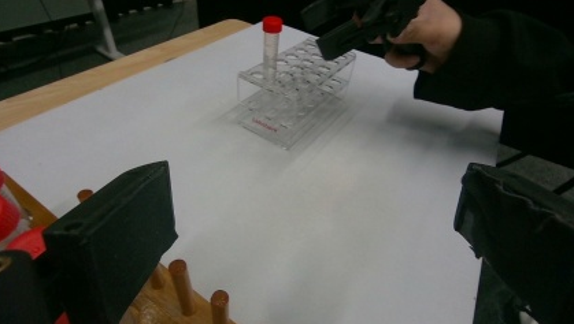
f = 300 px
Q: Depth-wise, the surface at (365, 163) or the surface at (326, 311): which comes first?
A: The surface at (326, 311), it seems.
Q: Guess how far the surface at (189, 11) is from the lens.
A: The depth is 91 inches.
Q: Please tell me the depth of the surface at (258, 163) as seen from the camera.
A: 13 inches or so.
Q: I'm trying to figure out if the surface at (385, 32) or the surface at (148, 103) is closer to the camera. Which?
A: Should be the surface at (385, 32).
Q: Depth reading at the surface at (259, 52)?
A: Roughly 21 inches.
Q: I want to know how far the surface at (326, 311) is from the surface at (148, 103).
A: My estimate is 13 inches.
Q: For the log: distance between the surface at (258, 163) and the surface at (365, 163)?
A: Around 5 inches, point to point.
